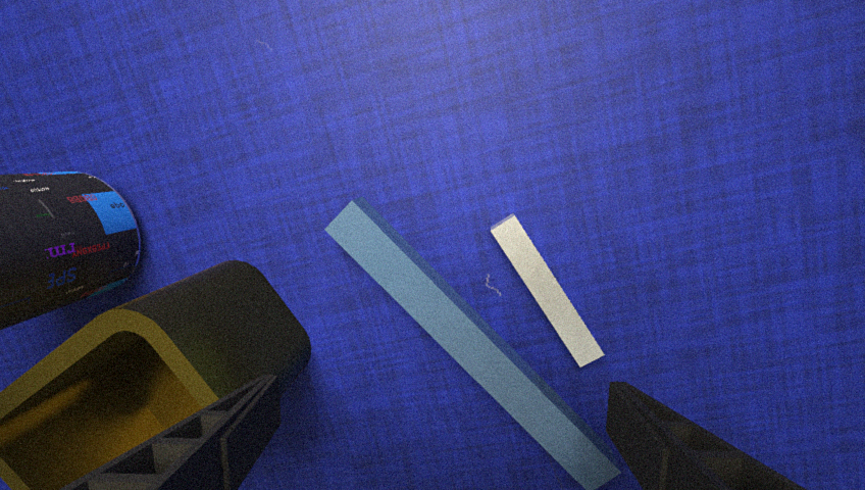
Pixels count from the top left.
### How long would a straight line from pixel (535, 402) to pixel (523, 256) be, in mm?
Around 57 millimetres.

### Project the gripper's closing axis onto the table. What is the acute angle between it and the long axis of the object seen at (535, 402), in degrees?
Around 45 deg.

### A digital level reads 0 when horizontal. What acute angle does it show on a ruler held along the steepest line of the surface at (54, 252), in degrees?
Around 90 deg.

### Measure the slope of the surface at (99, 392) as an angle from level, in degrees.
Around 90 deg.

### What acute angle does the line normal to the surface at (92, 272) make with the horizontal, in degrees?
Around 0 deg.

